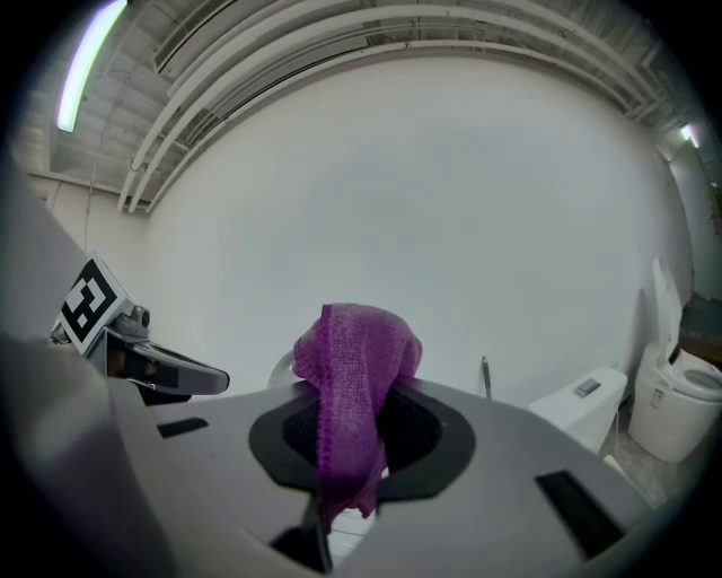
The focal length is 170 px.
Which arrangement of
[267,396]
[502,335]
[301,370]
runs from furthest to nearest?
[502,335], [301,370], [267,396]

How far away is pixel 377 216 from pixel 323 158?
397 mm

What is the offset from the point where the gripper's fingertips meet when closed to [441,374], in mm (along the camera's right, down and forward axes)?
(301, 277, 476)

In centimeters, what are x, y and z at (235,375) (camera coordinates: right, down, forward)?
(-70.0, 47.1, 73.3)

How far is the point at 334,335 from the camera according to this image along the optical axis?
83 millimetres

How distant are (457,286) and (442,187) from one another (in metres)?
0.379

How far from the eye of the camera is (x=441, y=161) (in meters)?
0.562

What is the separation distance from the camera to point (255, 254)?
70.7cm

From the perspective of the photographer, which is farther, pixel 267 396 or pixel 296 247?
pixel 296 247

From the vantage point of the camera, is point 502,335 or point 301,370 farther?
point 502,335

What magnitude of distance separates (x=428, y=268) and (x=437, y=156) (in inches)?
18.60

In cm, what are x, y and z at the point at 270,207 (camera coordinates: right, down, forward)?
(-44.4, -38.1, 69.8)

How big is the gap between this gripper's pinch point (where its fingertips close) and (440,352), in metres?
0.589

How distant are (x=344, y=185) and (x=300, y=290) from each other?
469 millimetres

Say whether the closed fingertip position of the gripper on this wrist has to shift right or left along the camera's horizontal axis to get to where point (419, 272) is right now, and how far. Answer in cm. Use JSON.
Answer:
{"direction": "right", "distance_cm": 20.2}

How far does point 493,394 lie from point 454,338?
326 millimetres

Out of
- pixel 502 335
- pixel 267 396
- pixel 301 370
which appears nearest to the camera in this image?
pixel 267 396

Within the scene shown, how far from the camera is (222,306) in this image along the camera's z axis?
747 mm

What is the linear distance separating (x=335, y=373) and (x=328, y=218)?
26.58 inches

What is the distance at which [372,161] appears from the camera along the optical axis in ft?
2.022

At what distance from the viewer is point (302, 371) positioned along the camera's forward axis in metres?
0.085

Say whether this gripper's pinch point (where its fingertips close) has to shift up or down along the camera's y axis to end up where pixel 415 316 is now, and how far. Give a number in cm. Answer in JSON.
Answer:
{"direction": "down", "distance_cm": 5.0}

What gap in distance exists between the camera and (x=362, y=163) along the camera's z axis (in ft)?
2.048

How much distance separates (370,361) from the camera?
8.2 centimetres

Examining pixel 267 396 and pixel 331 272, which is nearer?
pixel 267 396

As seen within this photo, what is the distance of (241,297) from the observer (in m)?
0.720

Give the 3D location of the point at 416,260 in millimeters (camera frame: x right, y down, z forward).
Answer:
(188, -101, 596)
